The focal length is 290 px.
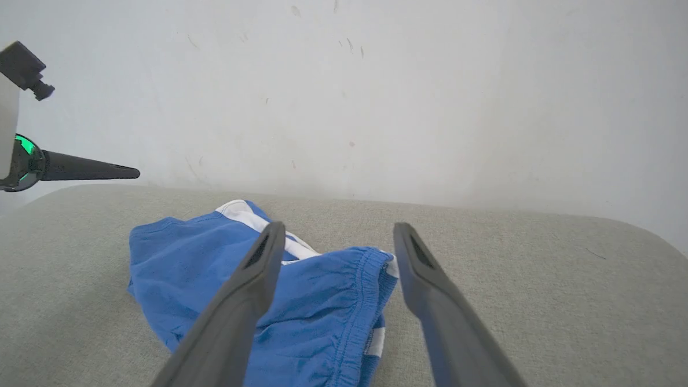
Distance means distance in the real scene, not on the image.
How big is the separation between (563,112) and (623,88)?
75mm

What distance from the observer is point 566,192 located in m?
0.478

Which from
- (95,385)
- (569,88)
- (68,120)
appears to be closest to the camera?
(95,385)

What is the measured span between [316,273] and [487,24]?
39.1 cm

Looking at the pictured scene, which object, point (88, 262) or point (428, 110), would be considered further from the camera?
point (428, 110)

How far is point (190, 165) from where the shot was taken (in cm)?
66.0

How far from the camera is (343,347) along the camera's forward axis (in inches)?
7.61

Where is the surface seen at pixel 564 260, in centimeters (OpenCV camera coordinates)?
(24.2, 7.3, 30.9)

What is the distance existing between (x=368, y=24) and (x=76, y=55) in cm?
61.6

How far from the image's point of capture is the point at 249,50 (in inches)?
18.69

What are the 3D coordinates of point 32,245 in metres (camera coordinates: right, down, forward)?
(-0.445, 0.074, 0.382)

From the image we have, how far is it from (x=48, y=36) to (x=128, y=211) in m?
0.468

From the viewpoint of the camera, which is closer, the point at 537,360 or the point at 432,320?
the point at 432,320

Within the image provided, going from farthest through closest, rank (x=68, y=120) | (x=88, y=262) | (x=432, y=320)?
(x=68, y=120) > (x=88, y=262) > (x=432, y=320)

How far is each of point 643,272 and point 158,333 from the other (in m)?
0.481

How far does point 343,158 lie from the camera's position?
0.548 metres

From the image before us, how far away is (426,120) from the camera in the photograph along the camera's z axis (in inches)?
18.49

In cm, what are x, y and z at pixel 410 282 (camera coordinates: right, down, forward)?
(1.9, 2.6, 8.5)

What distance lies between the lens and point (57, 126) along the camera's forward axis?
69.8 cm

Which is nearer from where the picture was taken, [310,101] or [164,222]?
[164,222]

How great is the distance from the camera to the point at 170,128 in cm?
61.1

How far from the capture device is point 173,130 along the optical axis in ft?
2.010

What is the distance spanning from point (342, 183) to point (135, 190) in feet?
1.278
